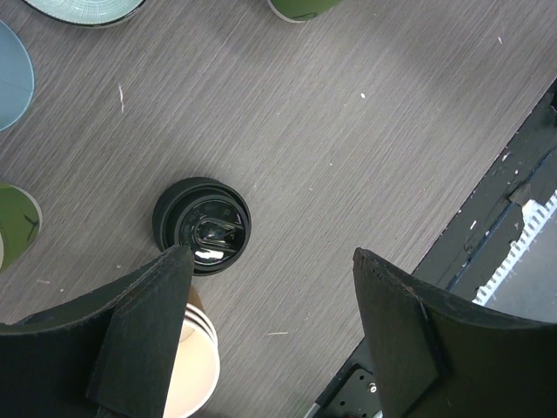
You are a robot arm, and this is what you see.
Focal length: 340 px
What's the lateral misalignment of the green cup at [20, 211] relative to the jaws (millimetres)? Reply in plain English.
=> About 200 mm to the left.
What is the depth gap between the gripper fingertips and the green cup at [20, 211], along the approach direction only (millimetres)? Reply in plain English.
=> About 91 mm.
